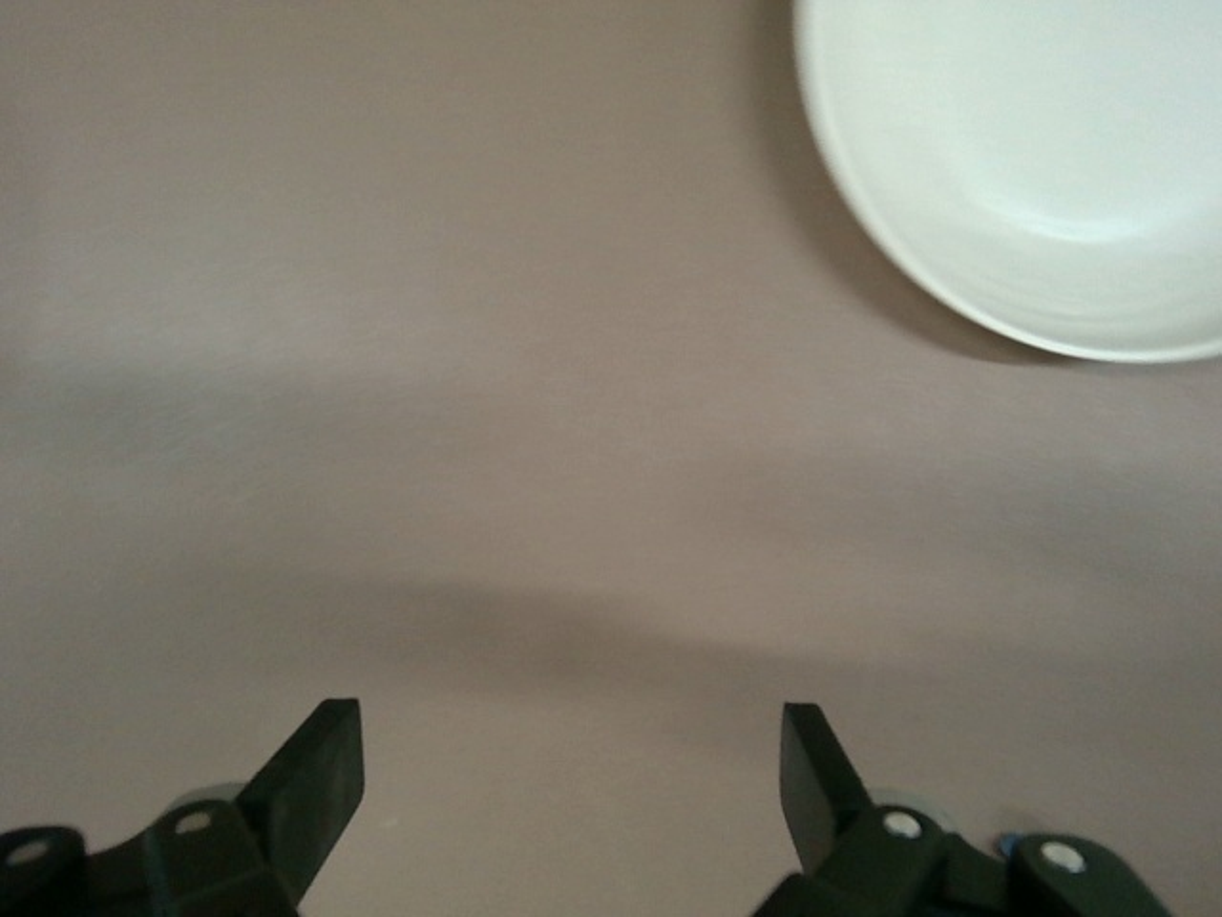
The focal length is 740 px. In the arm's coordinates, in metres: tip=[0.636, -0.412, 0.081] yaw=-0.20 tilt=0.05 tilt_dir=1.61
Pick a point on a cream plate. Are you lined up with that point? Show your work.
Cream plate: at (1032, 174)
Going straight down, the gripper lands at: (590, 640)
Offset right in the picture ≈ 0.143 m
Offset up in the picture ≈ 0.149 m
Picture right, in the arm's axes = (cos(yaw), sin(yaw)) = (cos(-0.20), sin(-0.20)) = (0.980, -0.199)
Picture up, in the arm's axes = (-sin(yaw), cos(yaw)) = (0.199, 0.980)
Move = offset right · picture right + offset up · picture up = 0.143 · (0.980, -0.199) + 0.149 · (0.199, 0.980) = (0.170, 0.118) m
Target = tip + move = (0.636, -0.412) + (0.170, 0.118) = (0.806, -0.294) m
Length of the move = √(0.170² + 0.118²) = 0.207 m
Lined up (within 0.02 m)? 0.207 ≥ 0.02, so no
